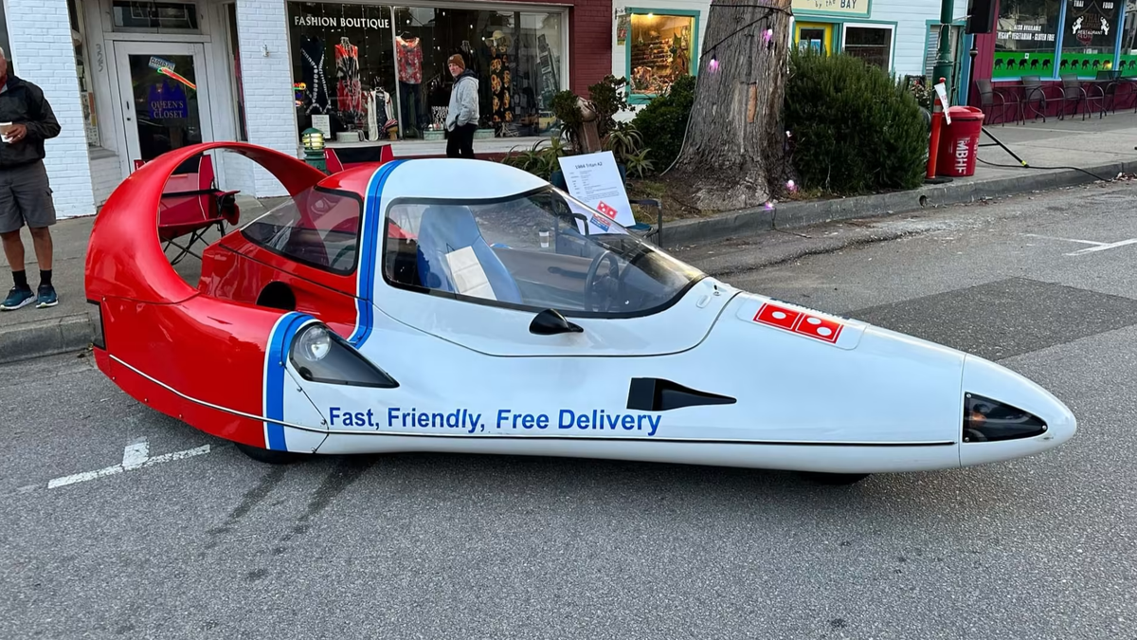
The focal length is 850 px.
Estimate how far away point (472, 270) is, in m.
3.60
